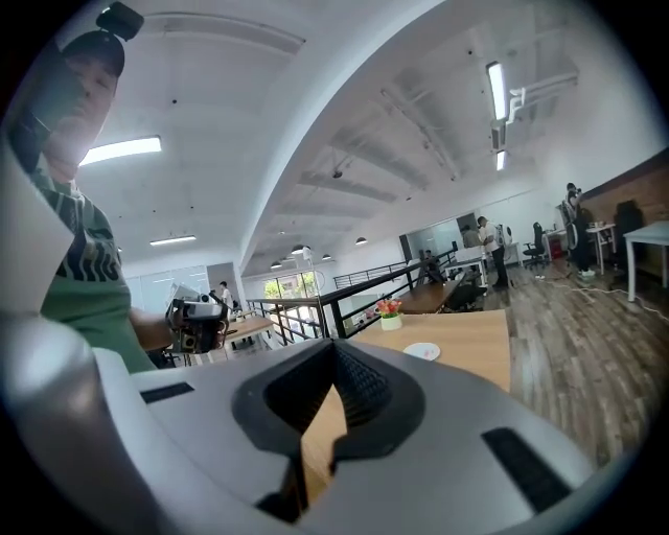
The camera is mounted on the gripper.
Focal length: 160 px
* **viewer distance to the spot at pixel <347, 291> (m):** 1.40
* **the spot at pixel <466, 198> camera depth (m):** 4.42
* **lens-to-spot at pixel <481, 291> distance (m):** 1.67
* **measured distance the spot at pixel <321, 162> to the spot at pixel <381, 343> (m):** 3.78
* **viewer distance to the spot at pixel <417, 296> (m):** 1.55
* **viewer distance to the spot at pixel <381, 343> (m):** 0.76
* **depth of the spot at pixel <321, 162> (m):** 3.27
